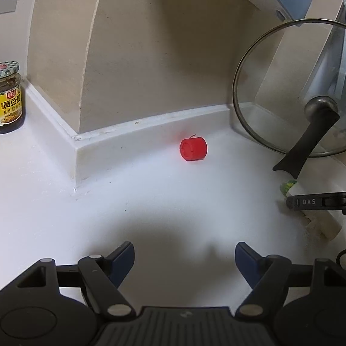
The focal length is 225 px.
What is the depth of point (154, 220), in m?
0.24
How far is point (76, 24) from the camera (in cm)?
14.7
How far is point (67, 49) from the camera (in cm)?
16.7
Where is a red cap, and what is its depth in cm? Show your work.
Position in the image: (193, 148)
Opposite edges: (179, 150), (207, 146)
Apparent size = sqrt((207 - 179)^2 + (150 - 146)^2) = 28 px
True size ≈ 4.3 cm
Distance from the camera = focal length * true size / apparent size = 225 * 4.3 / 28 = 34.6 cm
